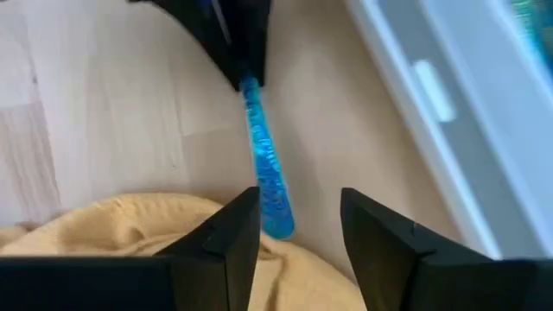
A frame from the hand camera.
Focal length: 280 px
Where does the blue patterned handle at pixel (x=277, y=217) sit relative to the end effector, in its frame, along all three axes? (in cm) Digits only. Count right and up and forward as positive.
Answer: -1.0, -3.7, 4.7
